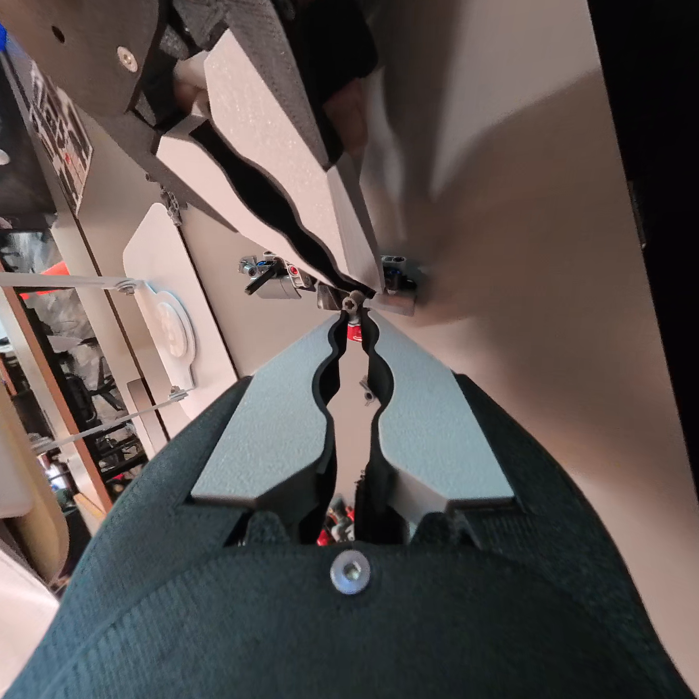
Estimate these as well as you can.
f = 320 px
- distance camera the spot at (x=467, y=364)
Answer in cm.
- Somewhere near 17 cm.
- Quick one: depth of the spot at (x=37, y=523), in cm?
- About 23 cm from the camera.
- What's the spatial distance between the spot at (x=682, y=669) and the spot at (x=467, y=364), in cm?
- ~17 cm
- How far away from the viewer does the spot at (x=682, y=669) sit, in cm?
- 15 cm or so.
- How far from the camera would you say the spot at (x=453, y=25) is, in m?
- That's 0.13 m.
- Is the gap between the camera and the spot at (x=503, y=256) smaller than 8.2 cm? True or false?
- False.
